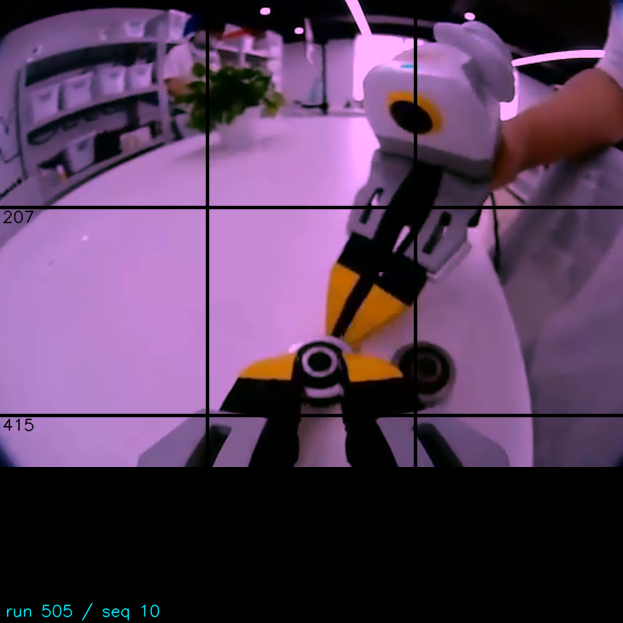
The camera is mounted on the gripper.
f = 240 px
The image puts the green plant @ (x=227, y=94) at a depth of 58 cm.
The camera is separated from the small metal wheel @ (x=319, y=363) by 12 cm.
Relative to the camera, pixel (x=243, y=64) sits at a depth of 276 cm.
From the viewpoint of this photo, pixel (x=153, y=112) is 215 cm away.
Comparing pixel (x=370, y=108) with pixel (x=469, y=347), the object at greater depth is pixel (x=469, y=347).
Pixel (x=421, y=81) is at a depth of 8 cm.
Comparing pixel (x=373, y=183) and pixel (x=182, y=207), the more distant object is pixel (x=182, y=207).
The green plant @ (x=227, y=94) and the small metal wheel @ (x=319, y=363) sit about 71 cm from each other.
